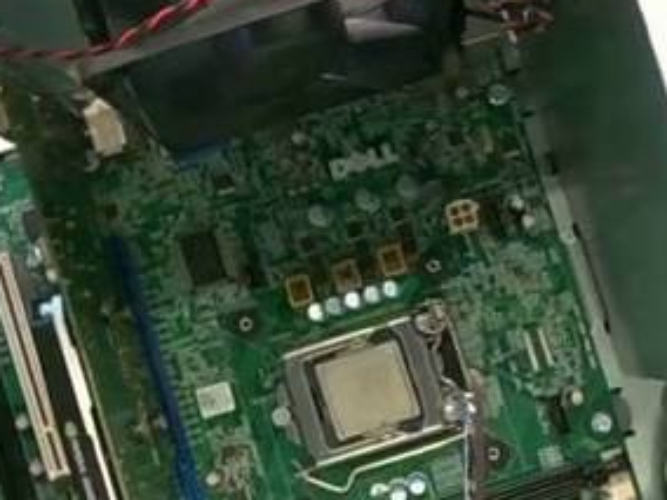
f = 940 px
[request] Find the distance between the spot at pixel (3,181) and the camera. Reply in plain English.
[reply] In camera coordinates, the spot at pixel (3,181) has a depth of 37 centimeters.
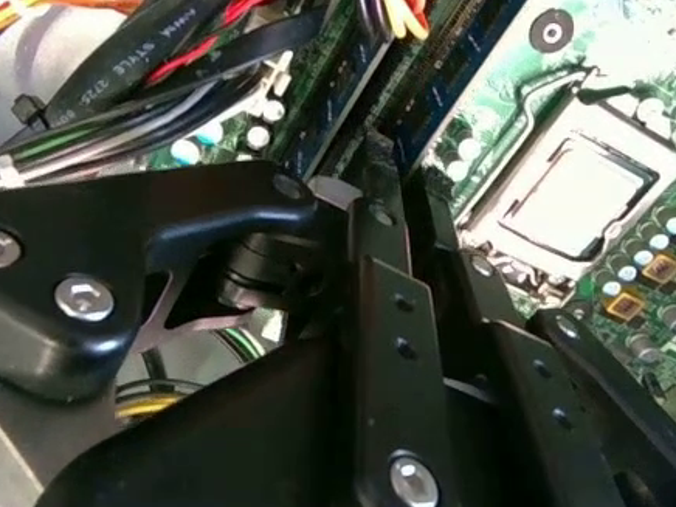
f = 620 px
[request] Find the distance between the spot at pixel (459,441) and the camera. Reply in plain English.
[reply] In camera coordinates, the spot at pixel (459,441) has a depth of 8 centimeters.
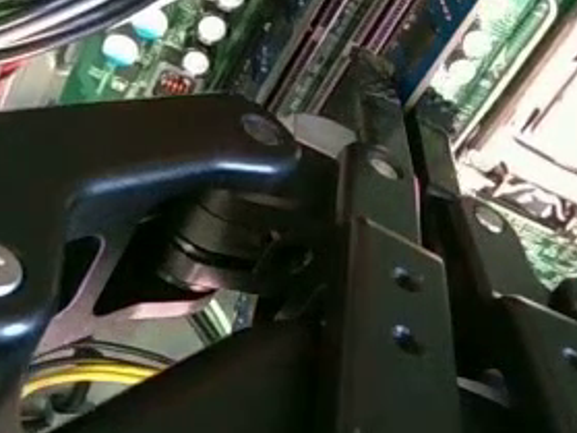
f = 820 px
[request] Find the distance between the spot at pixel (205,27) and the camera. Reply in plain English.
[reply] In camera coordinates, the spot at pixel (205,27) has a depth of 17 centimeters.
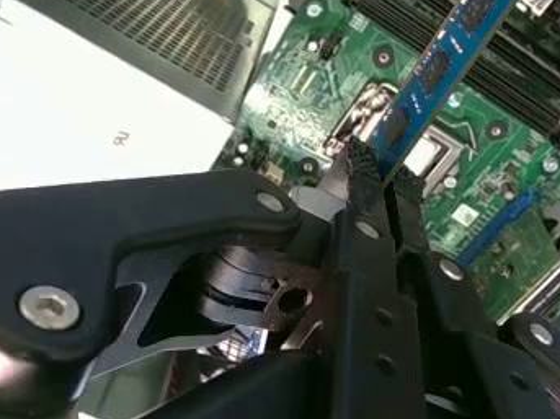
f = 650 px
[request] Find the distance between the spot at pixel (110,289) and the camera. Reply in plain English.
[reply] In camera coordinates, the spot at pixel (110,289) has a depth of 8 centimeters.
